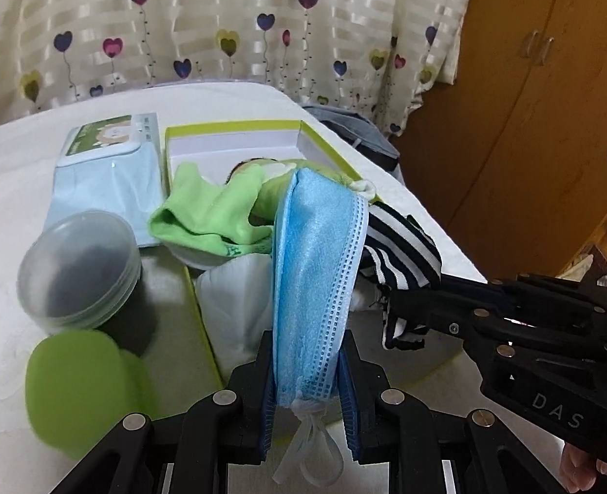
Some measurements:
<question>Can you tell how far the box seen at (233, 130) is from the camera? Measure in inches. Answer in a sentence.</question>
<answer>Its depth is about 11in.</answer>
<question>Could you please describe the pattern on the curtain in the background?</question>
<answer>The curtain has colourful heart shapes on thin strings, like heart balloons, over a pale background.</answer>
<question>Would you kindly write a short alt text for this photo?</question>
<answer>A black gripper holds a blue face mask above a box of small fabric items on a white surface.</answer>
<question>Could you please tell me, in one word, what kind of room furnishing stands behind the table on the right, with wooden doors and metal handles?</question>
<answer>Cupboard</answer>
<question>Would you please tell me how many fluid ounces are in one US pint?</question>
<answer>There are 16 US fluid ounces in one US pint.</answer>
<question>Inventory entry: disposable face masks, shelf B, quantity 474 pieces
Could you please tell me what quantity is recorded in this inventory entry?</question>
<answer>474 pieces</answer>
